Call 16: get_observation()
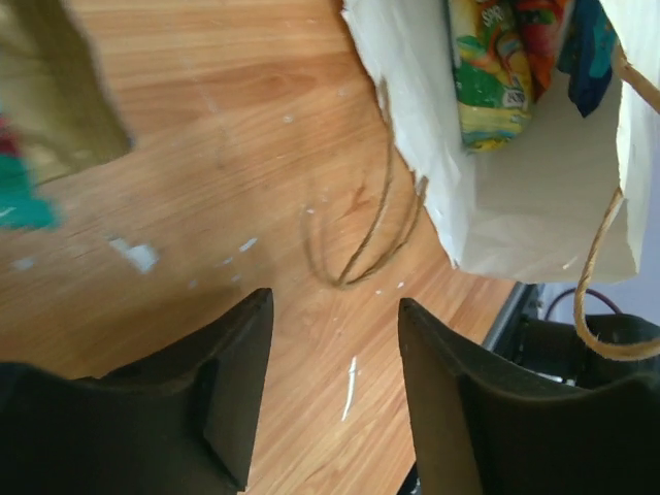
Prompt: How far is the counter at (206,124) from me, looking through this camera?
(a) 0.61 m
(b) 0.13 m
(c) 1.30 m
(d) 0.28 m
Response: b

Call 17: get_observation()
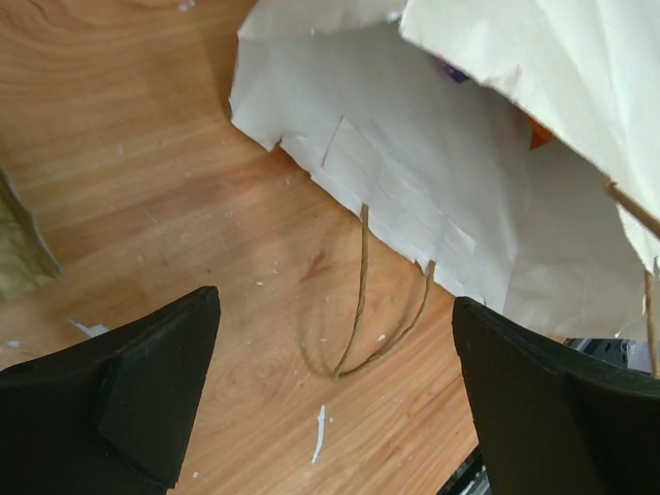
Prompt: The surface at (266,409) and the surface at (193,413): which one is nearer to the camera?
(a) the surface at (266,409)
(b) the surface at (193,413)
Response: b

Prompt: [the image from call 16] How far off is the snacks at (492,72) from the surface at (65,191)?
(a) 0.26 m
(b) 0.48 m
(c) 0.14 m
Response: a

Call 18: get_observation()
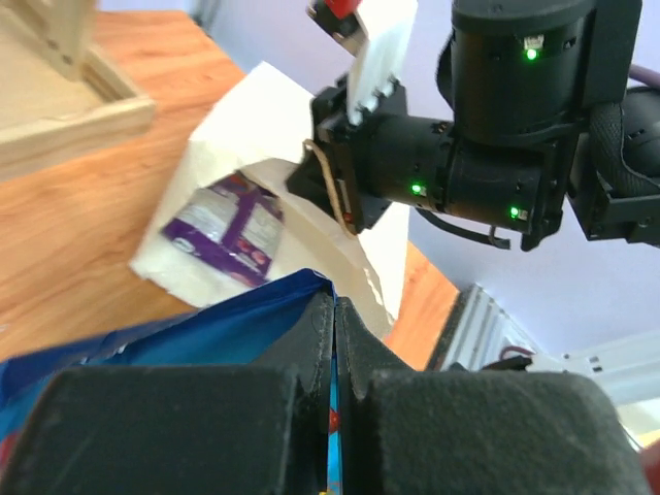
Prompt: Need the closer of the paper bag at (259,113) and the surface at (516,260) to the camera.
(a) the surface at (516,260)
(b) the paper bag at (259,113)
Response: b

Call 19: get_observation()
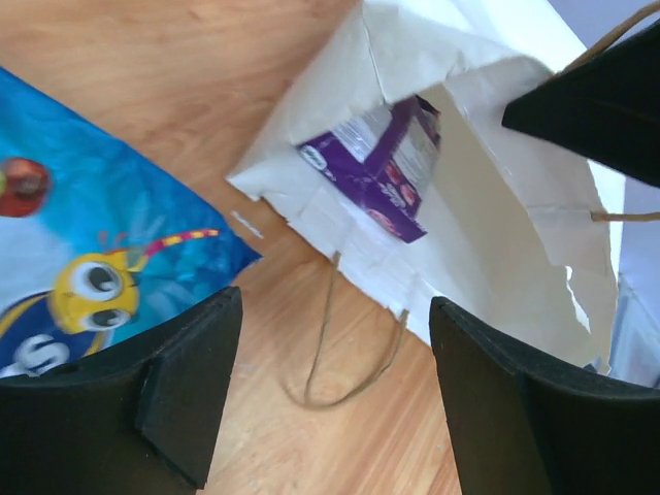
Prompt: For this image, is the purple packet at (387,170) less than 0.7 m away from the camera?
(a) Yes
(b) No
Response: a

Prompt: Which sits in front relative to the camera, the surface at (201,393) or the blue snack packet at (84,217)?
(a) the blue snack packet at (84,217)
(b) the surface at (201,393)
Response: b

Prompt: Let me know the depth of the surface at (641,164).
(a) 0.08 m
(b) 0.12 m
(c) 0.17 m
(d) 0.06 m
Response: c

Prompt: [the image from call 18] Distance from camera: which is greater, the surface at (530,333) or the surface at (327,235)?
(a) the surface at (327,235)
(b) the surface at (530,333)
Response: b

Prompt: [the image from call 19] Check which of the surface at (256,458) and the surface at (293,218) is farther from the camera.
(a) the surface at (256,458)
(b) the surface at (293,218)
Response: b

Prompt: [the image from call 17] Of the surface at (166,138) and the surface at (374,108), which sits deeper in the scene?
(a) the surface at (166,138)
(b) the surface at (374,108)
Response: b

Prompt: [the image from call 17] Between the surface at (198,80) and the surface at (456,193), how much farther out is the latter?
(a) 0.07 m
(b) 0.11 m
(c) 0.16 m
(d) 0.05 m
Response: b

